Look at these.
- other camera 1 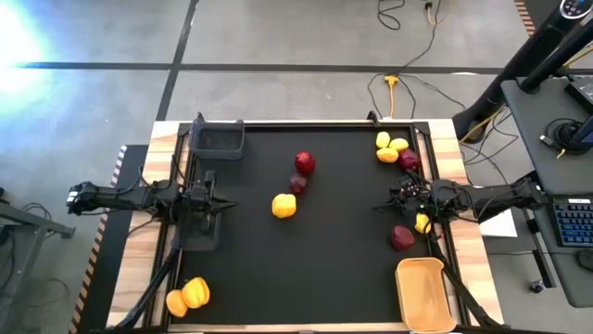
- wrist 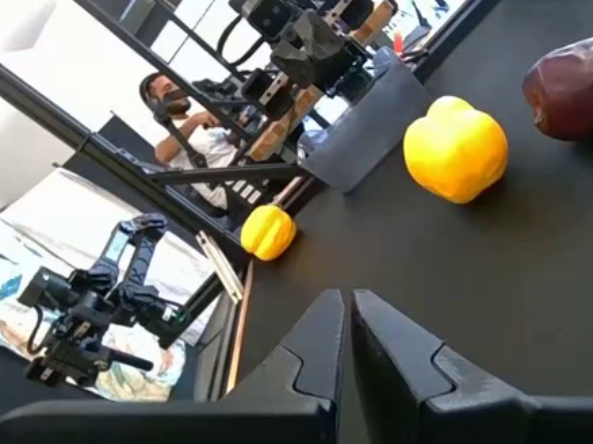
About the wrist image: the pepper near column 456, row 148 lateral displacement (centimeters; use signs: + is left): -9.9
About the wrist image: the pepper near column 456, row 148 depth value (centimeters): 33.8
